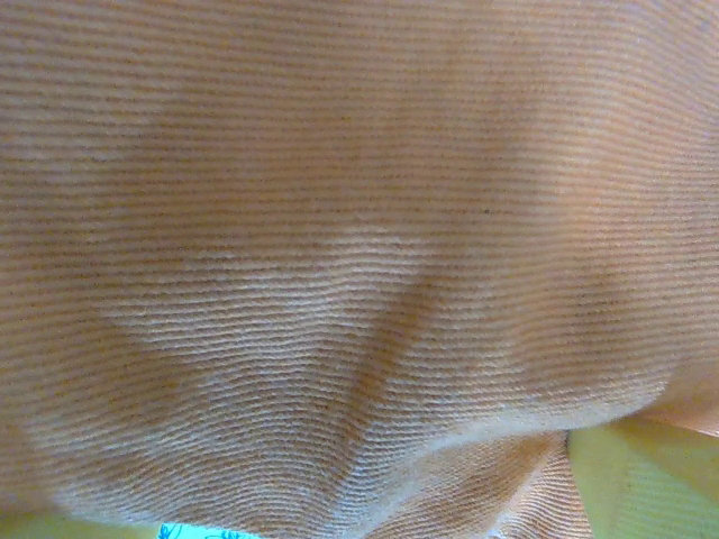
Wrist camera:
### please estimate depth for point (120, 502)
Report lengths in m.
0.066 m.

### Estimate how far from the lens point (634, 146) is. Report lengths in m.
0.070 m.

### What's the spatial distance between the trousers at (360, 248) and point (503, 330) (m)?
0.026 m.

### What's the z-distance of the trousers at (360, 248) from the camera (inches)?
2.4 in.

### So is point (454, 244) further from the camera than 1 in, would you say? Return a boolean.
True

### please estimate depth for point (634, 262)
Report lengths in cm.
7.2 cm.

